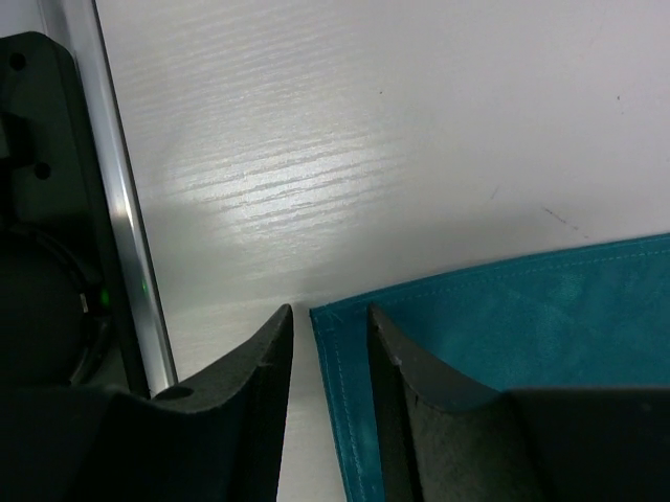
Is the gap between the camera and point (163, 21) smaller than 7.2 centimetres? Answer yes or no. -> no
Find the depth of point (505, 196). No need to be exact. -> about 15 centimetres
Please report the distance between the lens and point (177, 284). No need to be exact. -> about 16 centimetres
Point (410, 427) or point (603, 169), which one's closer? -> point (410, 427)
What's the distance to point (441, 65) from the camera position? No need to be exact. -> about 15 centimetres
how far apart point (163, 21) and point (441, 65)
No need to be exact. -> about 11 centimetres
